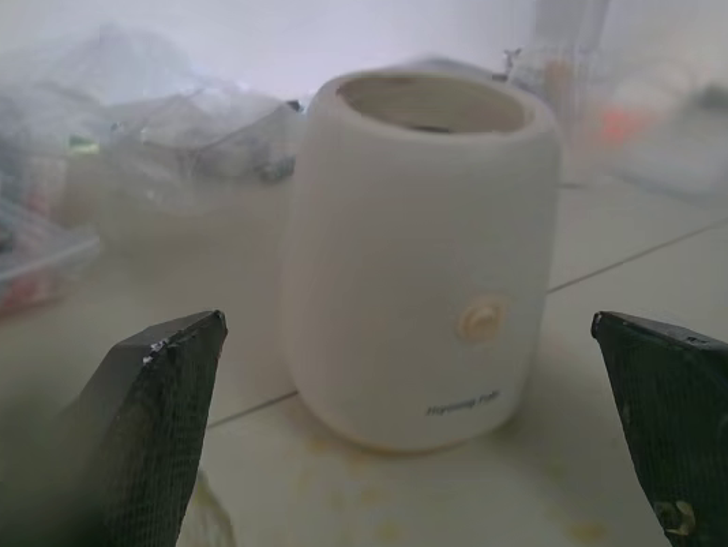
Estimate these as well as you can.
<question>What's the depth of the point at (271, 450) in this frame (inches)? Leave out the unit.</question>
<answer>9.4</answer>
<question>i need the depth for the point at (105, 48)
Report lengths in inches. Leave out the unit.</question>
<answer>18.4</answer>
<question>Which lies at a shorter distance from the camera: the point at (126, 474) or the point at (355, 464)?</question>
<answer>point at (126, 474)</answer>
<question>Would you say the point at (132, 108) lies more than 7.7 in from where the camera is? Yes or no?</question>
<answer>yes</answer>
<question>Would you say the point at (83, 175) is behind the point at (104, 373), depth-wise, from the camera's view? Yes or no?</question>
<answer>yes</answer>
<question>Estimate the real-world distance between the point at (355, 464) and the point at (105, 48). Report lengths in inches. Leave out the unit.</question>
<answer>16.7</answer>
